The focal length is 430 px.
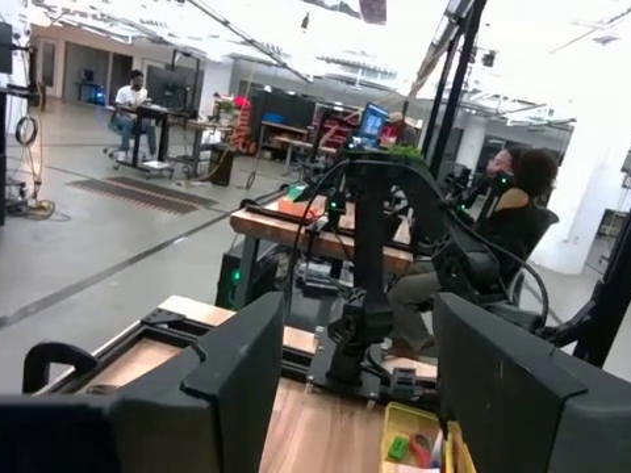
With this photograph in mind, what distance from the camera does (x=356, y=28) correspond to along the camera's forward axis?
198.23 inches

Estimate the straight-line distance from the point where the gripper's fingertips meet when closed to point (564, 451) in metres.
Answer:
0.058

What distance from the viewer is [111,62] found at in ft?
18.255

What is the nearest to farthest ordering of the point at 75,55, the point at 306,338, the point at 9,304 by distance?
the point at 306,338 < the point at 9,304 < the point at 75,55

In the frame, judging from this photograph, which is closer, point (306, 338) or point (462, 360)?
point (462, 360)

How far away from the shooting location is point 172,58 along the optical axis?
211.16 inches

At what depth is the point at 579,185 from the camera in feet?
15.642

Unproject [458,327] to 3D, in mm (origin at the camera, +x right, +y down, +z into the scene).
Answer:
(30, 19, 88)

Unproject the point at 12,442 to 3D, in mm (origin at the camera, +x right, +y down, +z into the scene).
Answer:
(-25, 17, 35)

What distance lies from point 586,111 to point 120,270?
197.37 inches

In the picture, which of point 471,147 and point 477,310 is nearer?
point 477,310

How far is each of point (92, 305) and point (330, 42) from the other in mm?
4067

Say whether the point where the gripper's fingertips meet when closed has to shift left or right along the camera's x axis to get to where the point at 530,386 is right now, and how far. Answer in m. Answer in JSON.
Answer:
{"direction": "right", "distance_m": 0.020}

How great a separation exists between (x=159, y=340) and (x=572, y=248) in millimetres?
5337

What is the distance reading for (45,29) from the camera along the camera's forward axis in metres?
5.354

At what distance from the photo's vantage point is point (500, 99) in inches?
193.91

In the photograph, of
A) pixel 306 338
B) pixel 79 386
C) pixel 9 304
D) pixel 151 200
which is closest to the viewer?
pixel 79 386

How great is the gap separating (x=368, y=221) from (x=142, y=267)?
2.862m

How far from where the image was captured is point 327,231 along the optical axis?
6.245 ft

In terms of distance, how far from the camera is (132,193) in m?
5.117

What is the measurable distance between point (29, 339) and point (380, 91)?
4493 millimetres

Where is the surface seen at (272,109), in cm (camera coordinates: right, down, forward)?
(-54.7, -163.6, 552.2)

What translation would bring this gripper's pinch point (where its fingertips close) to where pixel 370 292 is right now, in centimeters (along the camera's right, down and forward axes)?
(7.8, 7.3, 59.5)

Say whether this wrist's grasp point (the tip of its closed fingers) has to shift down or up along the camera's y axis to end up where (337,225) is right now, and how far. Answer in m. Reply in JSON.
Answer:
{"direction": "up", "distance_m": 0.070}

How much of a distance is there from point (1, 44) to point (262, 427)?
4.509 metres

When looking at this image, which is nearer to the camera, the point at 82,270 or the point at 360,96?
the point at 82,270

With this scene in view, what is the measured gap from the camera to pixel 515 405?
0.221ft
